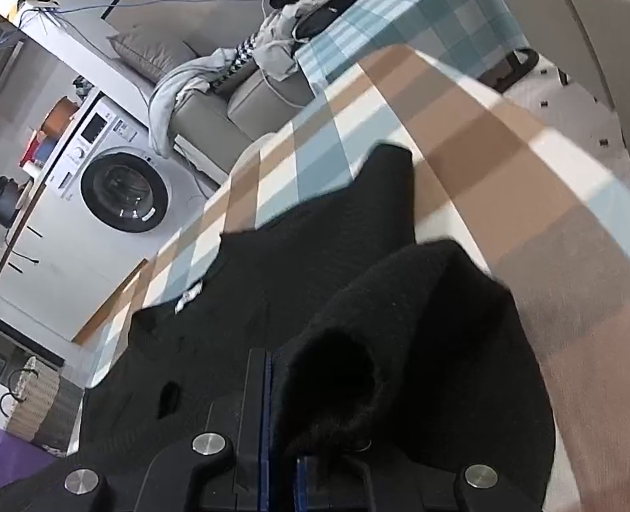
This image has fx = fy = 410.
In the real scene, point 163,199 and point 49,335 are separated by 204.5 centimetres, point to point.
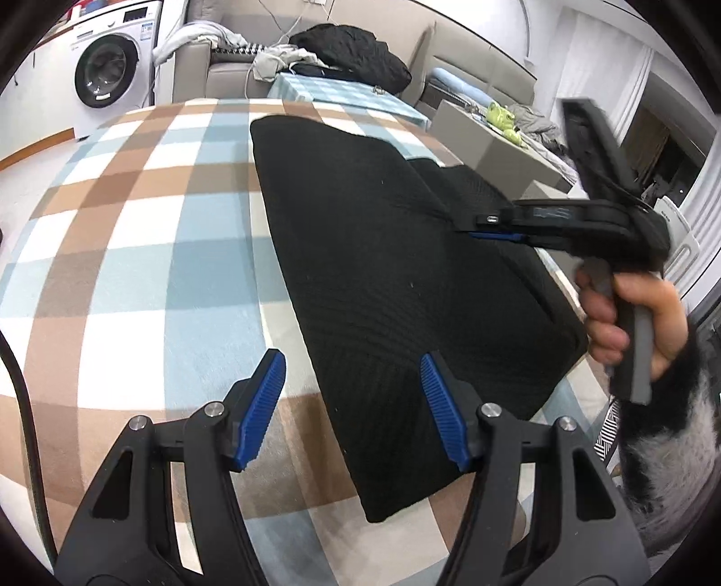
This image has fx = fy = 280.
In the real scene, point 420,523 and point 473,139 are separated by 106.3 centimetres, point to point.
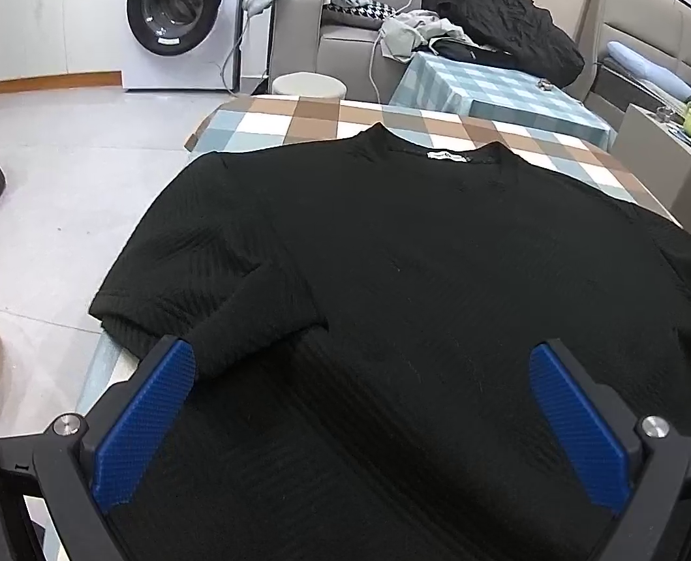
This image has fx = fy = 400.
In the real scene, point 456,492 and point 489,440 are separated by 4.5 centimetres, point to point.
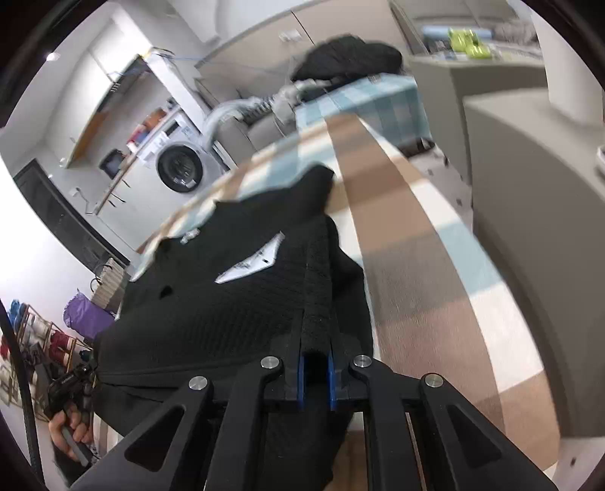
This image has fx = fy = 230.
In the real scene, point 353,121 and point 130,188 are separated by 305.4 centimetres, point to point.
